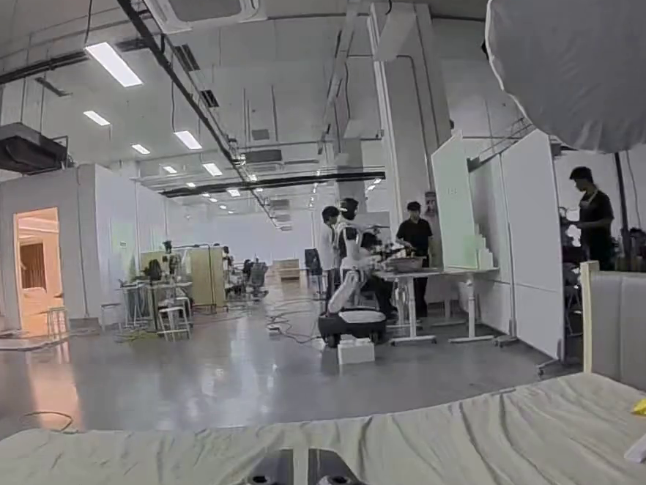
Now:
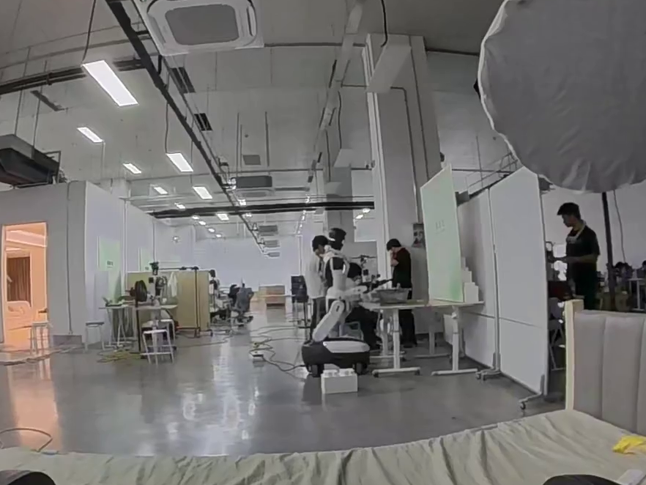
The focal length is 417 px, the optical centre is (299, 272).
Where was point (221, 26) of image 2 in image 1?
[223, 1]
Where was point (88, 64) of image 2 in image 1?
[91, 47]
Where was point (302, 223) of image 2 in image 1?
[313, 195]
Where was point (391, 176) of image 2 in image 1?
[401, 145]
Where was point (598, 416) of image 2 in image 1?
[616, 378]
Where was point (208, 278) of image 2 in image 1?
[221, 254]
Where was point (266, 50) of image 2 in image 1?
[269, 23]
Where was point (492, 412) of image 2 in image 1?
[510, 378]
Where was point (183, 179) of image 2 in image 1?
[192, 156]
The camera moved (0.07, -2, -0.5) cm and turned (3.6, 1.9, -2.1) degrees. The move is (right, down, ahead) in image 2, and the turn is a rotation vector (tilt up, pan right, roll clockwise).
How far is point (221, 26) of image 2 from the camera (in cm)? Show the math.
In image 1: (223, 1)
Lens distortion: too large to triangulate
Depth ≈ 320.4 cm
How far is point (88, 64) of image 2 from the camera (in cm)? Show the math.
In image 1: (91, 47)
Lens distortion: too large to triangulate
Depth ≈ 372.1 cm
